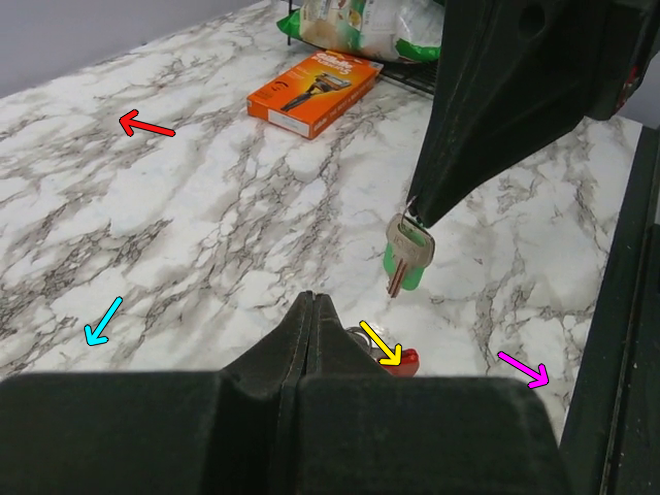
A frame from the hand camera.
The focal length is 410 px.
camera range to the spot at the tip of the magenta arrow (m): 0.314
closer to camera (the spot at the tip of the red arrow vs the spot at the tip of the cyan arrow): spot at the tip of the cyan arrow
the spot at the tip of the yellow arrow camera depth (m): 0.198
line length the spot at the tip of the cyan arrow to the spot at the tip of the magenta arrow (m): 0.353
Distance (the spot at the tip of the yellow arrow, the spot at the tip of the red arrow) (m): 0.471
